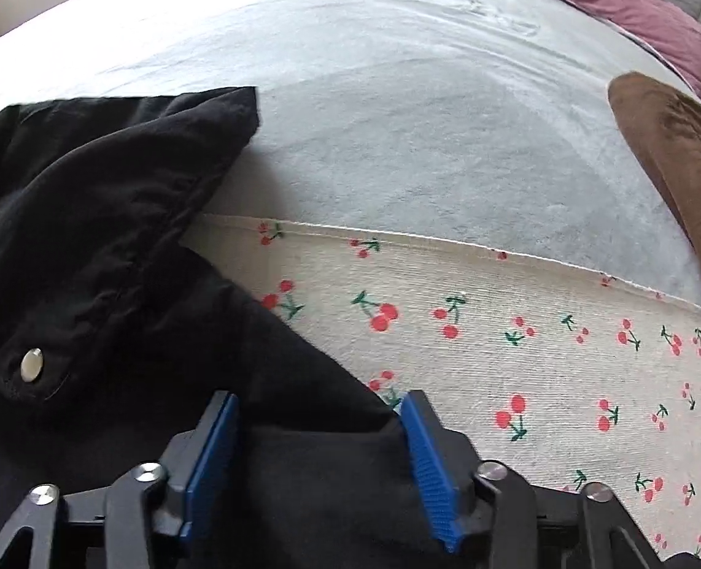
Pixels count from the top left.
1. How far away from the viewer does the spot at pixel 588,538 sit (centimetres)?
5.1 centimetres
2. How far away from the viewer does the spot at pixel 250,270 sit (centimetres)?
14.8 centimetres
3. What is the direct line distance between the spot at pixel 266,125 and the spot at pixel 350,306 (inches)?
4.9 inches
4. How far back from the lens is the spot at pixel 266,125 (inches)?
7.9 inches
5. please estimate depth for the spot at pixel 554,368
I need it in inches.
5.3 inches
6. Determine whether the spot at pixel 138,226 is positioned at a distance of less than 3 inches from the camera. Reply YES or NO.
NO
